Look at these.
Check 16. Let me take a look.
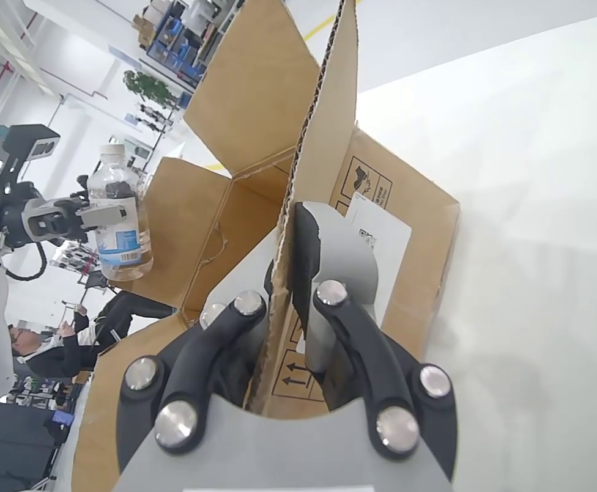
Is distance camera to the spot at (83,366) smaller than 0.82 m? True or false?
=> false
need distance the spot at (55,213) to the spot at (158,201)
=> approximately 0.12 m
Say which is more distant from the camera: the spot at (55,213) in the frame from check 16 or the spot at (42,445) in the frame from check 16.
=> the spot at (42,445) in the frame from check 16
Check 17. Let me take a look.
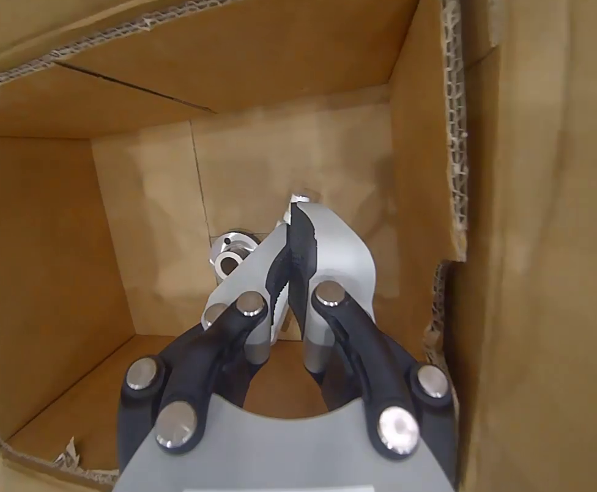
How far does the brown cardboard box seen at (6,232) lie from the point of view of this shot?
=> approximately 0.21 m
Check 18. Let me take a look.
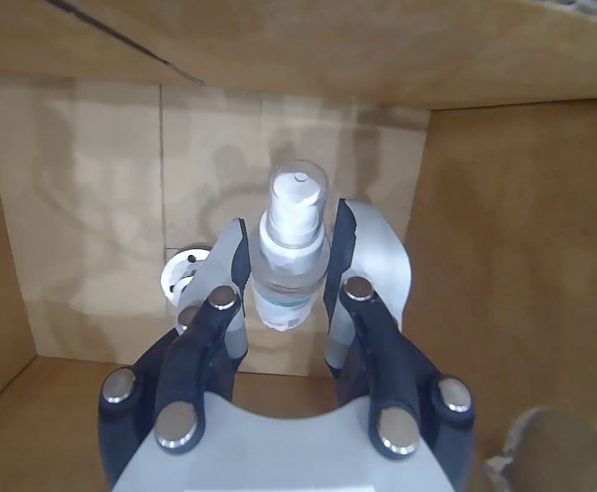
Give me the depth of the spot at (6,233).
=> approximately 0.20 m
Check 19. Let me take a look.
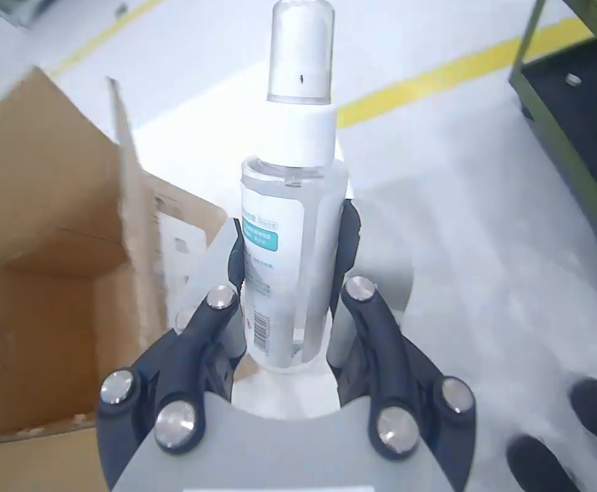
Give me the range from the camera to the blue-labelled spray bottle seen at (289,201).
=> approximately 0.09 m
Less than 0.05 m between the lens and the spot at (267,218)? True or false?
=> false
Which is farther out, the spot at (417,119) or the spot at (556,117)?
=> the spot at (417,119)
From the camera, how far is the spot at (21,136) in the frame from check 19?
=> approximately 0.26 m
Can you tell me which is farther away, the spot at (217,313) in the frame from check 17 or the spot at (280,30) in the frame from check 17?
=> the spot at (280,30) in the frame from check 17
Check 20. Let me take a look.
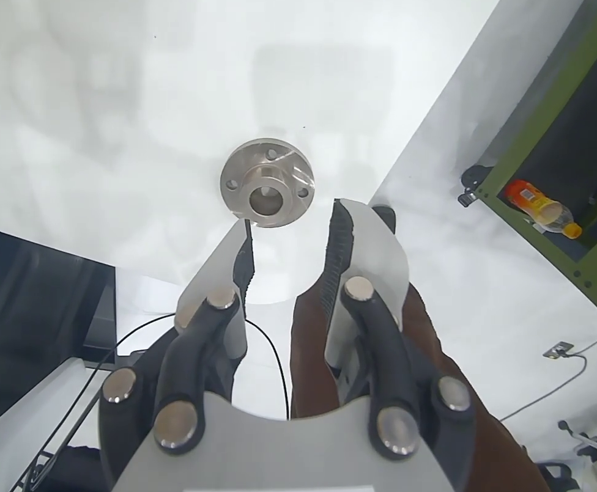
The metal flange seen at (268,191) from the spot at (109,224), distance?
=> approximately 0.12 m
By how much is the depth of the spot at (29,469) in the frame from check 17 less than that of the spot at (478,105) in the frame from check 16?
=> 0.16 m
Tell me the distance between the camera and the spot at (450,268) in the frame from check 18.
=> approximately 0.17 m
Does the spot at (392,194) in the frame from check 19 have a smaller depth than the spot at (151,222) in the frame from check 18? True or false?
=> false
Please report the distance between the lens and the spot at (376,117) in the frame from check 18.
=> approximately 0.19 m
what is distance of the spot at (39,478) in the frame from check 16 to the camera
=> approximately 3.47 m
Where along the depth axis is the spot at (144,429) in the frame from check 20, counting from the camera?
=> approximately 0.06 m
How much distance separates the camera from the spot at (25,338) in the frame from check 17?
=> approximately 0.22 m
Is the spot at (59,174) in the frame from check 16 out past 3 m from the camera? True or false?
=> true
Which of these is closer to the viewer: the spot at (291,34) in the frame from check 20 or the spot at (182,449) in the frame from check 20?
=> the spot at (182,449) in the frame from check 20
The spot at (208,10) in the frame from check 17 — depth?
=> approximately 0.10 m
